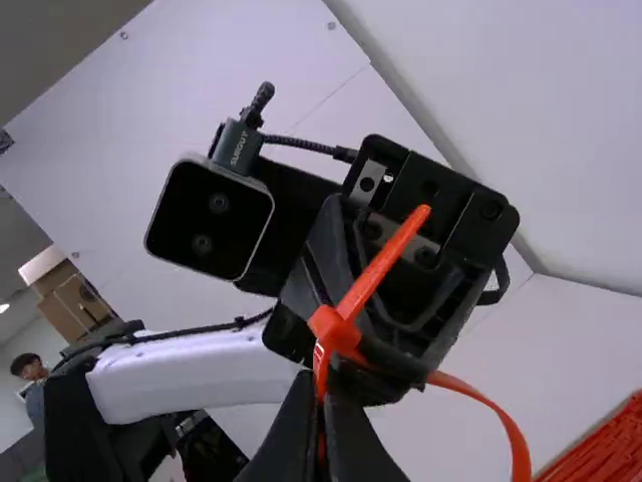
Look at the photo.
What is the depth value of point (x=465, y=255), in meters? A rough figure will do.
0.15 meters
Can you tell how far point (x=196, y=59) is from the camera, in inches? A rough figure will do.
32 inches
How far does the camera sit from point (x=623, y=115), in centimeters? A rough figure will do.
46 centimeters
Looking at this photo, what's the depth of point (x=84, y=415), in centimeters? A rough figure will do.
29 centimeters
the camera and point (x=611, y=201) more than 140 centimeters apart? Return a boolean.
False
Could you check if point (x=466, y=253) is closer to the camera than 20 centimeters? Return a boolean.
True
